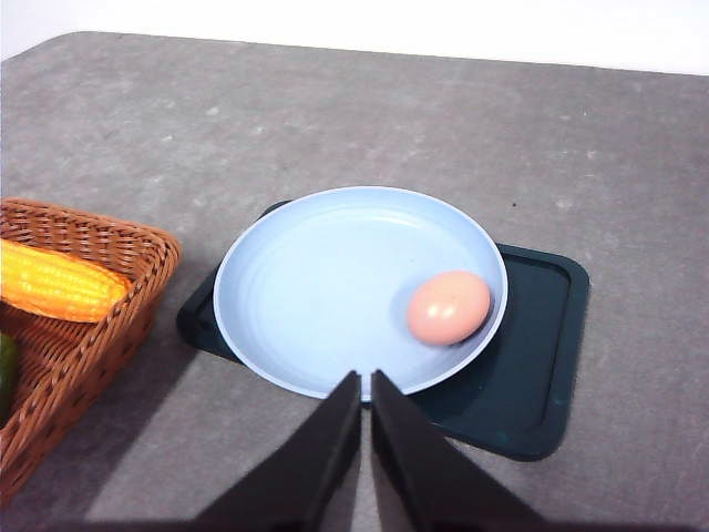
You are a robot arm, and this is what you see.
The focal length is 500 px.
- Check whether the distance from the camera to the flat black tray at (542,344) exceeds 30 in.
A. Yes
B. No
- B.
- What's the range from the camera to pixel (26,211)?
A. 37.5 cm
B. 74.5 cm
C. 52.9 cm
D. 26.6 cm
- A.
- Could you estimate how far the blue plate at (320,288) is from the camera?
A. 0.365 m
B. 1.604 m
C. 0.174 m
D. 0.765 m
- A.
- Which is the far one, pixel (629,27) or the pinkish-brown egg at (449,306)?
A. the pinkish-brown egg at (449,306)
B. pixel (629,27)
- B.
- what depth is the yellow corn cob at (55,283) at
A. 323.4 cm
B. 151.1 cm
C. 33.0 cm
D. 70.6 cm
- C.
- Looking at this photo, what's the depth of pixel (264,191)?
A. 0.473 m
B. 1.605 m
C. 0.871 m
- A.
